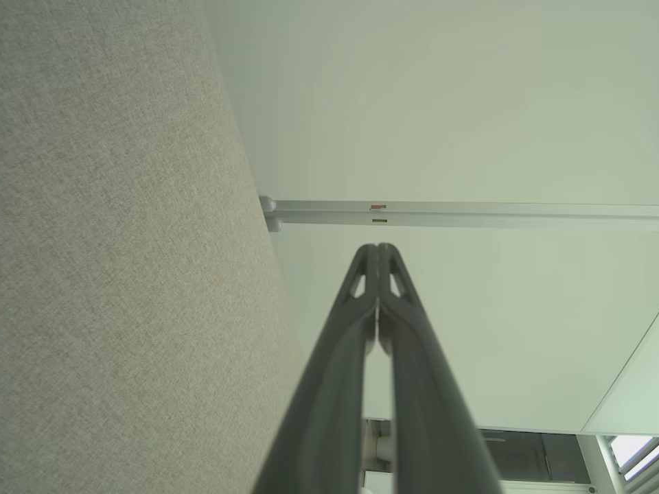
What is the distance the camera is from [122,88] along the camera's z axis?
226 mm

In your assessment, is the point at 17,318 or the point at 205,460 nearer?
the point at 17,318

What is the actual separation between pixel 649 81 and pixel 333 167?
50.6cm

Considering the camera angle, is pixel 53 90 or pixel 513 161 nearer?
pixel 53 90

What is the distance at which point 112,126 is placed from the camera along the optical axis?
21.7 centimetres

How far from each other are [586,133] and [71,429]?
0.649 meters

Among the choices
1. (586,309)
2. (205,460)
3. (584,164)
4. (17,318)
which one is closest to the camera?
(17,318)

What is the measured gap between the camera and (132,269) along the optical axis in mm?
235

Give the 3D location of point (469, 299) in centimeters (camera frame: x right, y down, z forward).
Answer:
(30.2, 11.4, 69.7)

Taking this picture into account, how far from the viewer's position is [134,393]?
0.236 metres

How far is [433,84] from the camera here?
18.74 inches

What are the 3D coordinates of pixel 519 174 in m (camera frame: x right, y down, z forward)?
(0.314, -0.120, 0.517)

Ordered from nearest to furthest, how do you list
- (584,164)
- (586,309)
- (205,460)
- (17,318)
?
(17,318), (205,460), (584,164), (586,309)

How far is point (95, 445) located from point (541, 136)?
1.988ft

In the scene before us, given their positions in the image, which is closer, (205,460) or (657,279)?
(205,460)

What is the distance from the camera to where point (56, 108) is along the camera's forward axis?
7.18 inches

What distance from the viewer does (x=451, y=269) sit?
2.212 feet

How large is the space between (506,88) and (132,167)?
1.574ft

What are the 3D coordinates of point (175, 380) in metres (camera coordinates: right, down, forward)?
(-0.120, 0.105, 0.275)

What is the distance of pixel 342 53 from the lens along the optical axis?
1.611 ft

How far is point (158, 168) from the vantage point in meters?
0.259

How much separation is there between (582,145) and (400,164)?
28.3 centimetres

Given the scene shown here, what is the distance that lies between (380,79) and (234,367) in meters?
0.439
